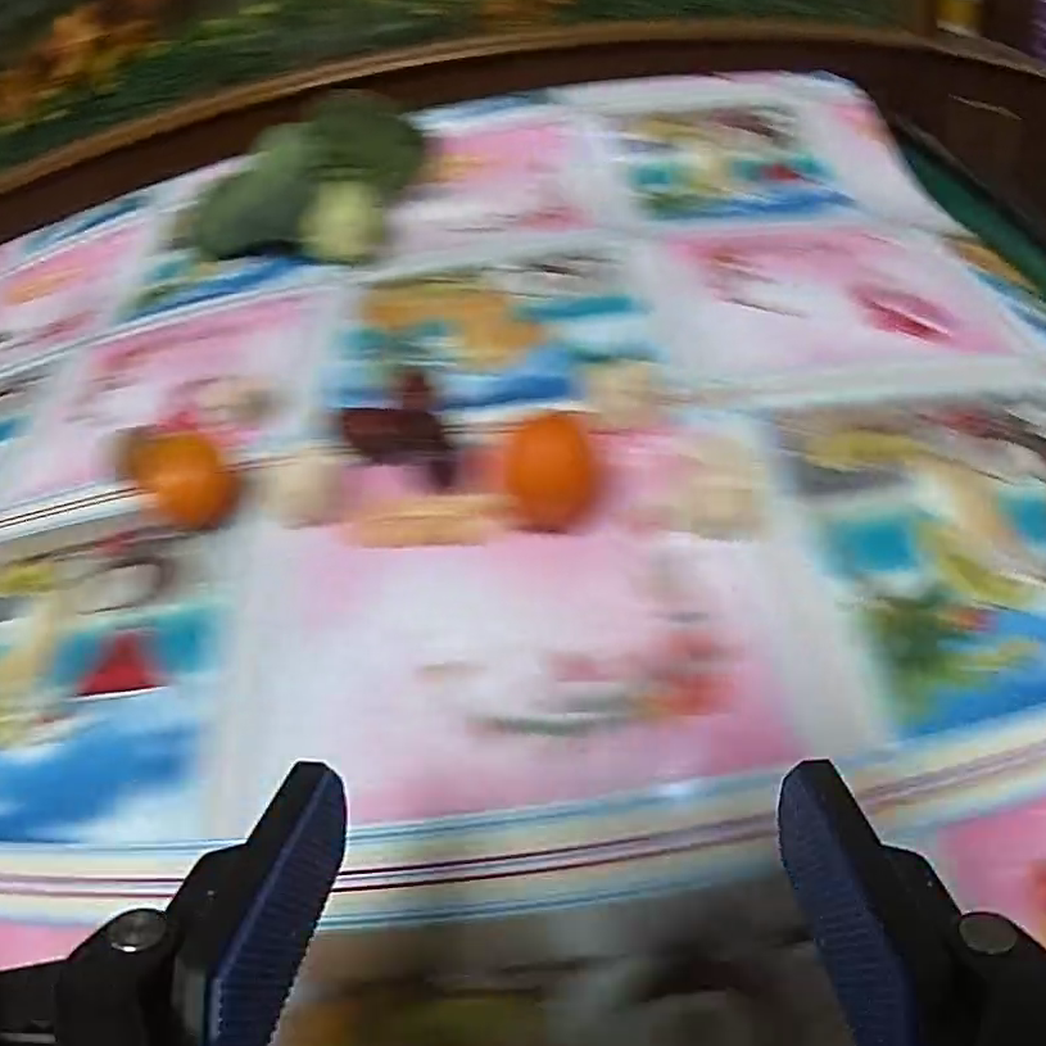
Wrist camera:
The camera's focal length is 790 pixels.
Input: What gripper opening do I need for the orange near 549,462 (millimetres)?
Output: around 24 millimetres
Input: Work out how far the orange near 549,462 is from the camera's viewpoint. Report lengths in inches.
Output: around 7.7 inches
